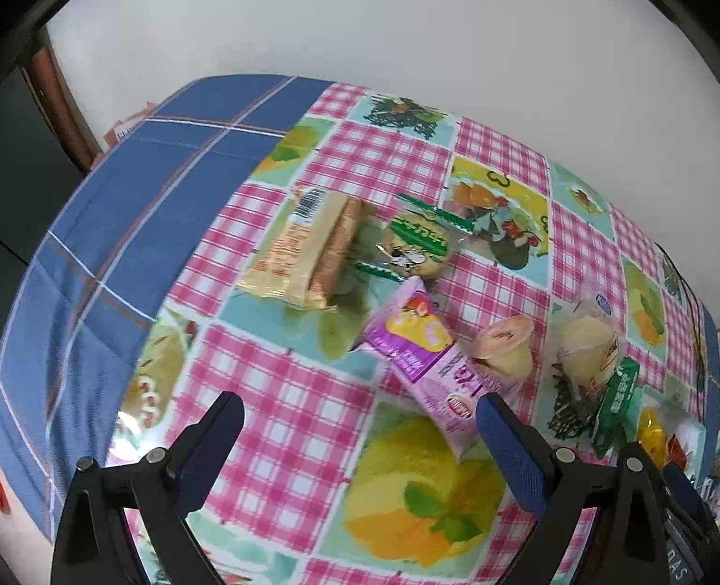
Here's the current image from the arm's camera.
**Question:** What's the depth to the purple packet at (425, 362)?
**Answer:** 14.7 cm

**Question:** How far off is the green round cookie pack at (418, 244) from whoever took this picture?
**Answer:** 19.6 cm

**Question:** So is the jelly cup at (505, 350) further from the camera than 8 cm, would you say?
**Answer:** yes

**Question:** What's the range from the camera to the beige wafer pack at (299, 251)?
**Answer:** 16.6 cm

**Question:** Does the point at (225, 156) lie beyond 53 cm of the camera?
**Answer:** no

